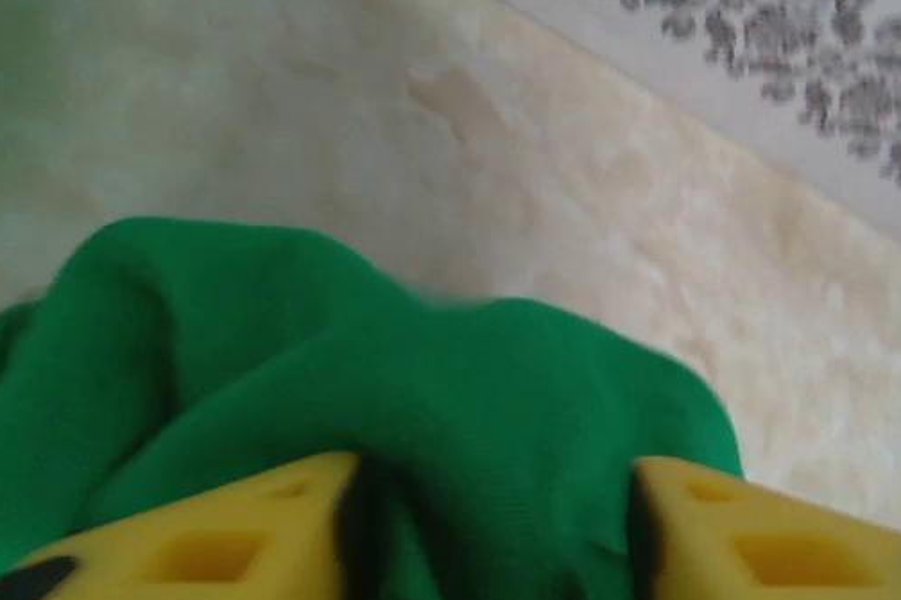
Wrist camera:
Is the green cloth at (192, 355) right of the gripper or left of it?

It's left for the green cloth at (192, 355).

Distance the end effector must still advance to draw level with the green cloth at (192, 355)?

About 3 cm, forward only.

